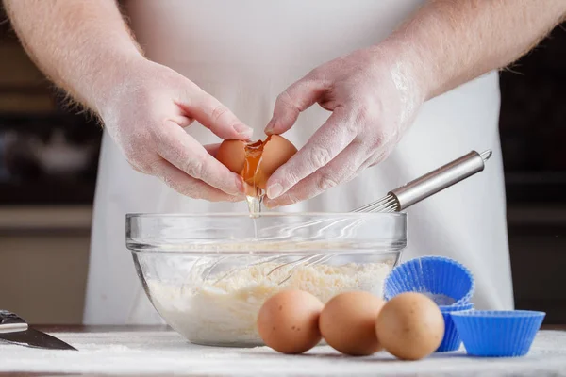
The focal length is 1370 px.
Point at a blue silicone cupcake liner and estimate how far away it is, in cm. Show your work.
Pixel: (498, 332)
Edge pixels: (457, 331), (538, 330)
Size in the image = sqrt((538 - 457)^2 + (331 - 330)^2) = 81 px
Real size: about 5.6 cm
Distance = focal length * real size / size in the image = 1370 * 5.6 / 81 = 94.7 cm
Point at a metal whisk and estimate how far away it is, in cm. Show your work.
Pixel: (399, 201)
Edge pixels: (218, 280), (490, 152)
Size in the image = sqrt((490 - 218)^2 + (280 - 152)^2) = 301 px
Real size: about 25.3 cm
Distance = focal length * real size / size in the image = 1370 * 25.3 / 301 = 115.2 cm
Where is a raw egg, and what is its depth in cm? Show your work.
Pixel: (256, 158)
Edge pixels: (220, 161), (296, 151)
Size in the image = sqrt((296 - 220)^2 + (161 - 151)^2) = 77 px
Real size: about 6.2 cm
Distance = focal length * real size / size in the image = 1370 * 6.2 / 77 = 110.3 cm
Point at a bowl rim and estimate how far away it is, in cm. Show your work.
Pixel: (273, 214)
Edge pixels: (125, 214), (405, 214)
Size in the image = 405 - 125 = 280 px
Real size: about 21.0 cm
Distance = focal length * real size / size in the image = 1370 * 21.0 / 280 = 102.8 cm
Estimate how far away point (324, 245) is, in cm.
105.1
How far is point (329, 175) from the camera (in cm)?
111.9
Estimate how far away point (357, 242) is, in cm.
105.7
